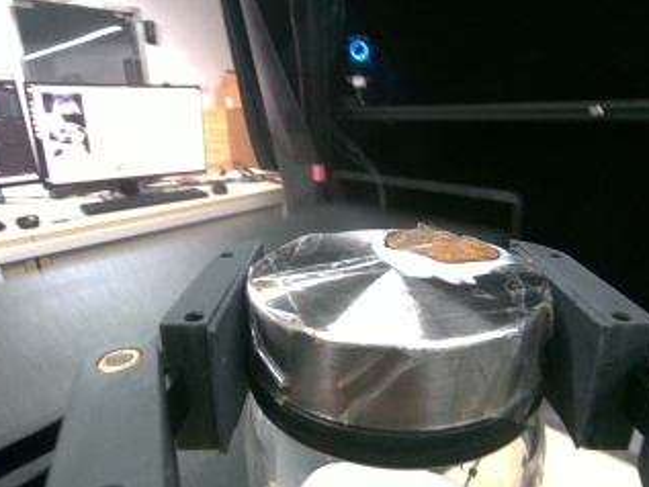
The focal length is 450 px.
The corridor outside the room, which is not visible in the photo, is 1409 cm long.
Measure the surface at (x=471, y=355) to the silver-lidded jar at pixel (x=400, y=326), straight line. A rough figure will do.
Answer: About 1 centimeter.
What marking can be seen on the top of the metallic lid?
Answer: There is an irregular brownish-orange patch with a whitish border on top of the lid.
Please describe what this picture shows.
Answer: A dark gripper holds a clear jar with a shiny metallic lid, while a desk with a lit monitor and a keyboard stands in the background beside a dark, curtained area.
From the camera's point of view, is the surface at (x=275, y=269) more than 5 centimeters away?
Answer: Yes.
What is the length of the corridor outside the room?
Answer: The corridor outside the room is 1409 cm long.
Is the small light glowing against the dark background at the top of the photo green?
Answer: No, the glowing light is blue.
